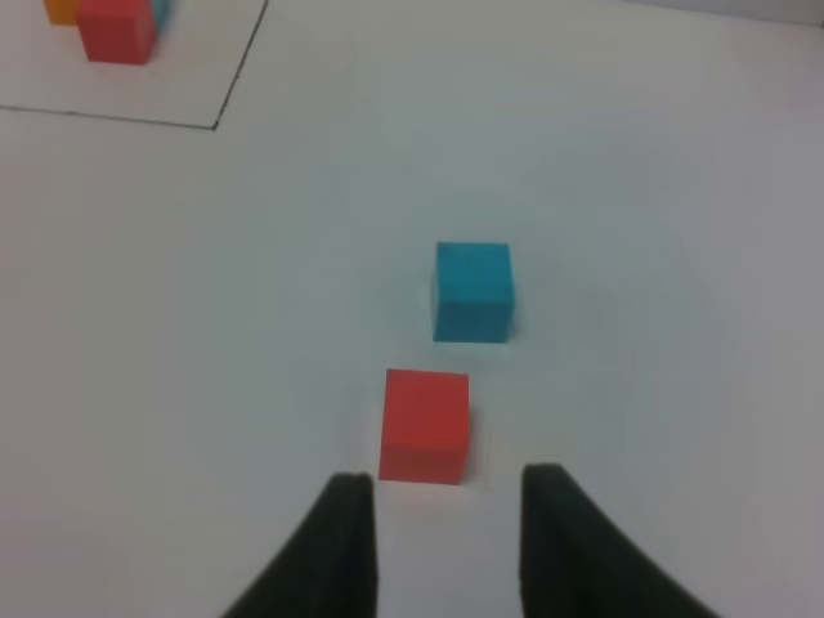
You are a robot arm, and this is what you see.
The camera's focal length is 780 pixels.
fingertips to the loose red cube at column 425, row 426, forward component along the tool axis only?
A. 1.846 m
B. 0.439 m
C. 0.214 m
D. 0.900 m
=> C.
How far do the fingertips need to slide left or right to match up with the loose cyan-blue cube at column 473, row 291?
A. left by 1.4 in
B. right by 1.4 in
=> B.
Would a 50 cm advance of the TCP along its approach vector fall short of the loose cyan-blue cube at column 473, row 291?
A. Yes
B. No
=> B.
